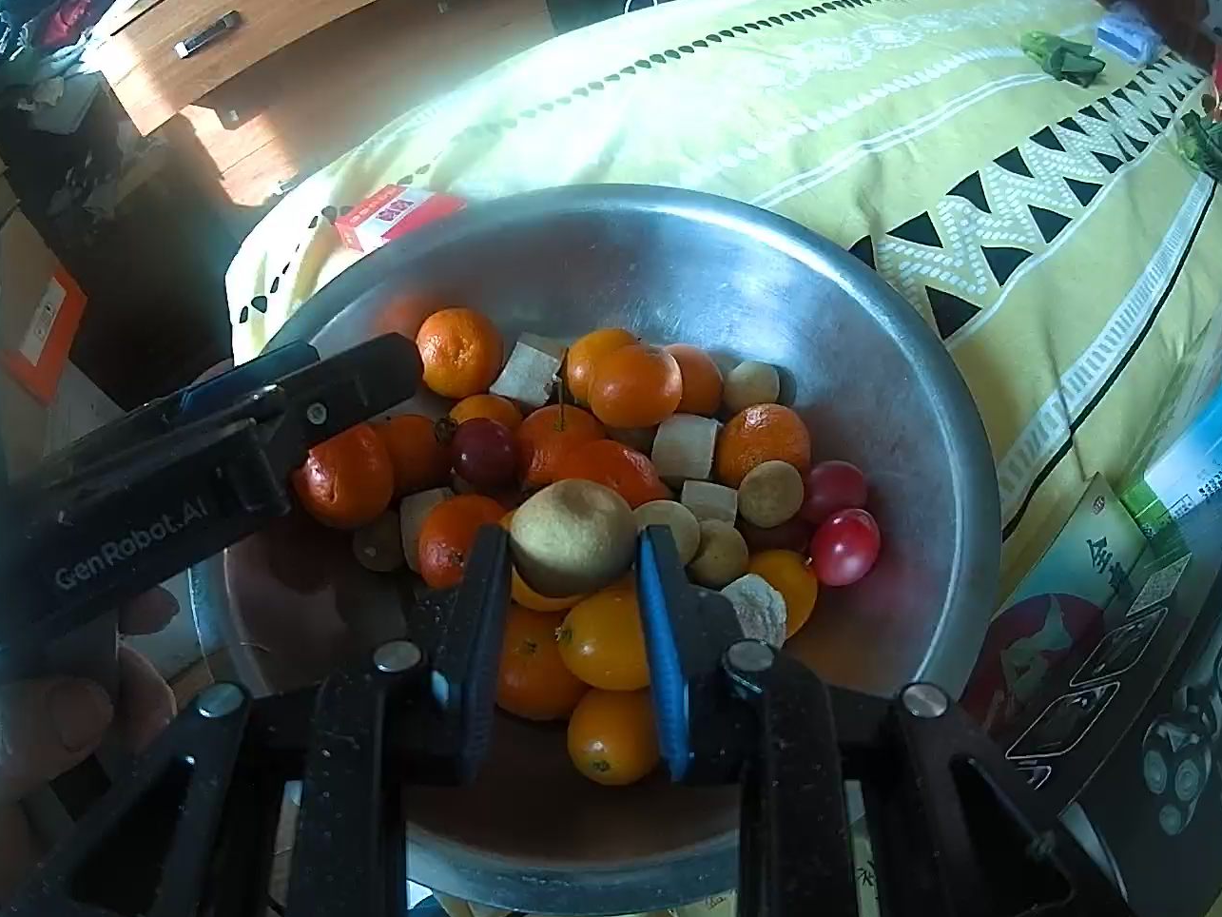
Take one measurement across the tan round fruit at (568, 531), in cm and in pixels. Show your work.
Physical size ≈ 2.3 cm
Edges: (545, 488), (600, 588)
Size in pixels = √((600 − 545)² + (588 − 488)²) = 114 px
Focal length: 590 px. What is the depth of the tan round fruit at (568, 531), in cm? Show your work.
Depth = focal length × physical size ÷ size in pixels = 590 × 2.3 ÷ 114 = 11.9 cm
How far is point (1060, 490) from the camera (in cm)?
19.9
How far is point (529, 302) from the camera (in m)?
0.279
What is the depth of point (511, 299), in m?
0.278
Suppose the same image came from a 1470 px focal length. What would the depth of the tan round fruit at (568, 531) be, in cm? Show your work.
Depth = focal length × physical size ÷ size in pixels = 1470 × 2.3 ÷ 114 = 29.7 cm
